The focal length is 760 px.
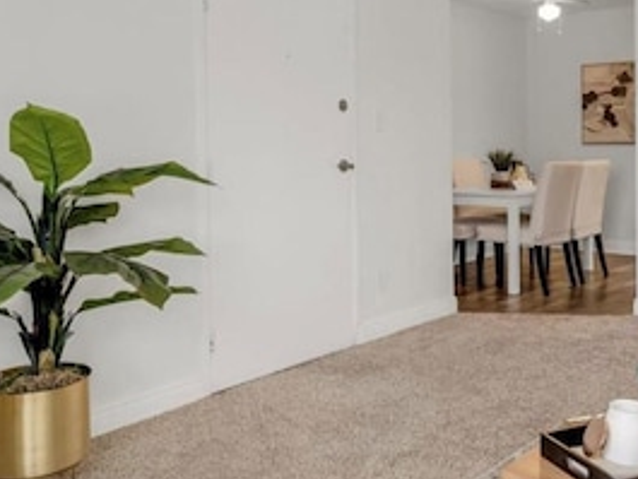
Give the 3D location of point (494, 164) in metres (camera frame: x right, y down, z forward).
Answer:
(1.43, -0.61, 6.06)

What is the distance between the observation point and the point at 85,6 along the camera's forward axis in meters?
2.73

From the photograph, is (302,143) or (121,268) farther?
(302,143)

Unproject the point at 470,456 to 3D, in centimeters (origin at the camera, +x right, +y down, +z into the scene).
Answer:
(50, 69, 251)

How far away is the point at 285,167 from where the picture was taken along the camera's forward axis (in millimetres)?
3529

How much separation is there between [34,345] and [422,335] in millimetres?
2240

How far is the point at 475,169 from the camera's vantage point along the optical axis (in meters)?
6.02

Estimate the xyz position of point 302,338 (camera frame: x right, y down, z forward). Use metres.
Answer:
(-0.07, 0.46, 3.69)

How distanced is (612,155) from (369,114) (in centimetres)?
356

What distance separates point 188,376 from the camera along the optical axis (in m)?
3.20

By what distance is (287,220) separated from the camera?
141 inches

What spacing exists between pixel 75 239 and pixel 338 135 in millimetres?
1480

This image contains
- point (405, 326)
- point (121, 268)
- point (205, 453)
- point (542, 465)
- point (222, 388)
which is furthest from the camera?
point (405, 326)

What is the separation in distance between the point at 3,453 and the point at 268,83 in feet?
6.12

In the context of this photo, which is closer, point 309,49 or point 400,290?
point 309,49

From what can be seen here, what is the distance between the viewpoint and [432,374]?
3.40 metres

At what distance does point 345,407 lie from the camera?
3038mm

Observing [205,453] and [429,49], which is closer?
[205,453]

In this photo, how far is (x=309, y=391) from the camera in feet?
10.7

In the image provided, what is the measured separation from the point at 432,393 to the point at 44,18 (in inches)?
79.9

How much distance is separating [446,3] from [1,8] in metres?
2.66

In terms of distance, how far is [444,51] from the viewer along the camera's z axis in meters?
4.40

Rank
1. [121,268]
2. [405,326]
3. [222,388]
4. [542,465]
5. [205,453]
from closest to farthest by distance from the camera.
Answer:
[542,465]
[121,268]
[205,453]
[222,388]
[405,326]
